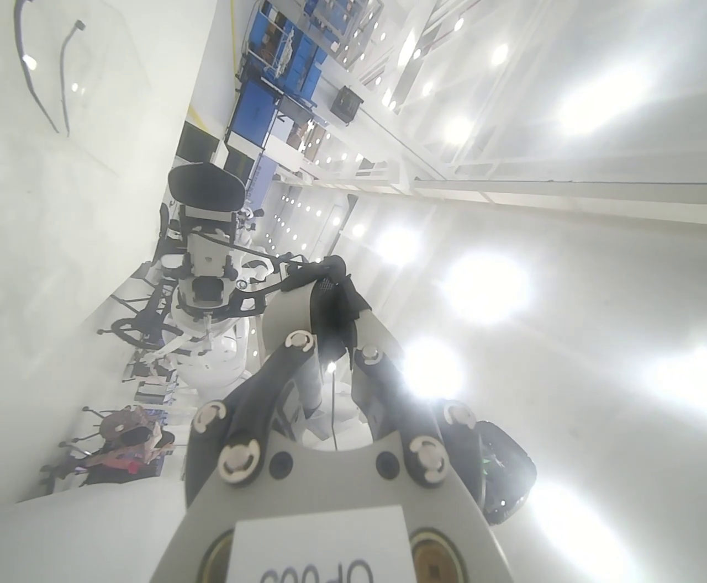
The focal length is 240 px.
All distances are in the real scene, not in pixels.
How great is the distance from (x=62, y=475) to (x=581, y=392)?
599.0 centimetres

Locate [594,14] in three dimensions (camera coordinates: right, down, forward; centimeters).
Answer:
(350.4, -380.2, 339.6)

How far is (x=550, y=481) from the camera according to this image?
3.259 m

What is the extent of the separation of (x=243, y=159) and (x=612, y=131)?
462.9cm

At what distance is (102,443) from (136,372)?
90.0cm

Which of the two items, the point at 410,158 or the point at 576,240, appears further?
the point at 410,158

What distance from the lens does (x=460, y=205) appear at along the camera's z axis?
5.026 meters

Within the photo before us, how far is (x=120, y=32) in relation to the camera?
248 millimetres

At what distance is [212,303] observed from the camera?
0.841ft

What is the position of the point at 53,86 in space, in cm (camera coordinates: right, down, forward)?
(-22.5, -15.9, 19.3)

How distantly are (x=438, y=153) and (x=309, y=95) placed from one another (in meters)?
2.822

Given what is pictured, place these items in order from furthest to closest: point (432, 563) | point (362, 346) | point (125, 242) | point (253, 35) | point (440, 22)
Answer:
1. point (440, 22)
2. point (253, 35)
3. point (125, 242)
4. point (362, 346)
5. point (432, 563)

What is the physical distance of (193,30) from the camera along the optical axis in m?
0.410

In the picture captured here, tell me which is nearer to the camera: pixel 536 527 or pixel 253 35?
pixel 536 527

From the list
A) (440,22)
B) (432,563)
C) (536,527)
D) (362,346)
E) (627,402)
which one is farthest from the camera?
(440,22)

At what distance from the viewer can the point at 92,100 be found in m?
0.241

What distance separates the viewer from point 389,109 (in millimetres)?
5133

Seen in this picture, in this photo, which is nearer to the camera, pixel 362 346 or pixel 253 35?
pixel 362 346

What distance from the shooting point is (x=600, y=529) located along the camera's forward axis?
2788mm

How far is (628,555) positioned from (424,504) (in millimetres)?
4814

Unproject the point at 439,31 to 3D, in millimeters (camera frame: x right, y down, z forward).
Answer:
(1998, -5188, 4959)

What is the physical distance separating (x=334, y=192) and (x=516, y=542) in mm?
7483

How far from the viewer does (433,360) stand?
477.1 cm
